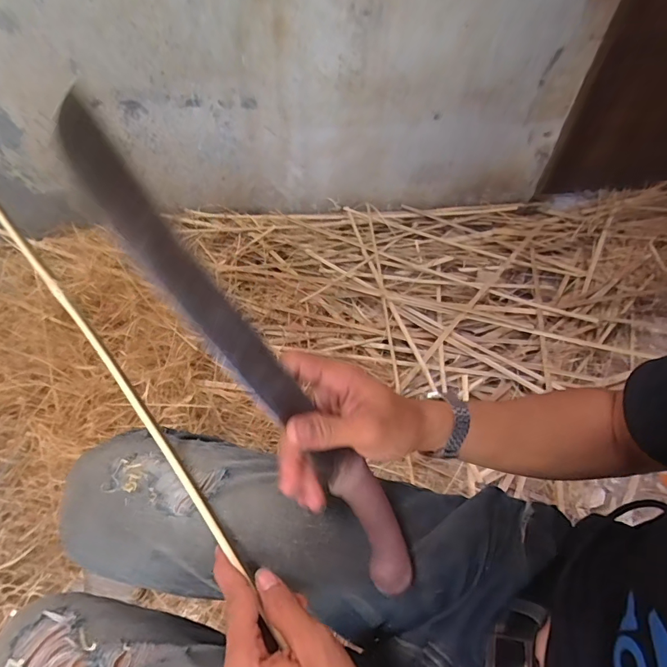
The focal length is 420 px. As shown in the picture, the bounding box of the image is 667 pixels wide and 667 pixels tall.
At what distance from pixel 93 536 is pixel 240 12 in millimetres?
1081

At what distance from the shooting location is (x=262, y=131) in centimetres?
112.5

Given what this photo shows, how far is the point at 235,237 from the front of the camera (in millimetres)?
1190

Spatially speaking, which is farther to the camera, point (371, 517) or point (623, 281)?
point (623, 281)

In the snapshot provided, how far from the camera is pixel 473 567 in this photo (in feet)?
1.339

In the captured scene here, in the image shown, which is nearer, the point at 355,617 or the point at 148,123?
the point at 355,617

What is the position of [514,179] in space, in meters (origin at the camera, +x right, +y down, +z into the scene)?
(0.564, -0.481, 1.303)

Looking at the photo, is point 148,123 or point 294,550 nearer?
point 294,550

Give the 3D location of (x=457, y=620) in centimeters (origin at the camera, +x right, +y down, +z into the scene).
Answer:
(11.8, 27.3, 39.8)

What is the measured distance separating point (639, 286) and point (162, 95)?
4.427 ft

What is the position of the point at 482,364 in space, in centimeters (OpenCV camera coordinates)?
(34.3, 7.1, 96.4)

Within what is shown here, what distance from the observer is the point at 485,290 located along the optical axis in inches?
43.28

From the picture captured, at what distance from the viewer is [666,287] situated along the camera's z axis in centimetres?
113.3

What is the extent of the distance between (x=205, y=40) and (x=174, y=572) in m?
1.092

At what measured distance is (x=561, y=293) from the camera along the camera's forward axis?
44.72 inches

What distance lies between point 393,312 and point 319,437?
0.759 metres

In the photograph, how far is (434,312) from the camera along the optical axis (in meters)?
1.044

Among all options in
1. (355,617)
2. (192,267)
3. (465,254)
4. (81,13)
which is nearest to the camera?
(192,267)

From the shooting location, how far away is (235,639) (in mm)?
267

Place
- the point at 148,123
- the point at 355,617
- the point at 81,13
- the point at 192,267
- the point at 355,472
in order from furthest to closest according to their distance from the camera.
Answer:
the point at 148,123 > the point at 81,13 > the point at 355,617 > the point at 355,472 > the point at 192,267

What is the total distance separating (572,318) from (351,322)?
22.01 inches

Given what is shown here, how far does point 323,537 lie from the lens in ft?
1.168

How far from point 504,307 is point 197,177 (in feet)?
3.008
